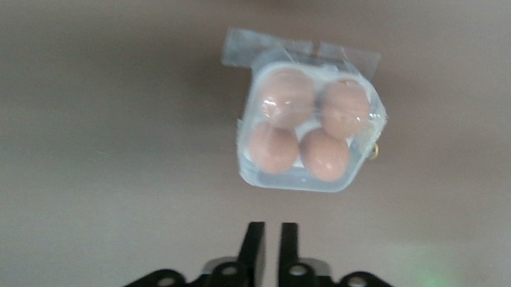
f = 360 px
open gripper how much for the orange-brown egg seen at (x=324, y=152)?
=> About 40 mm, judging by the image.
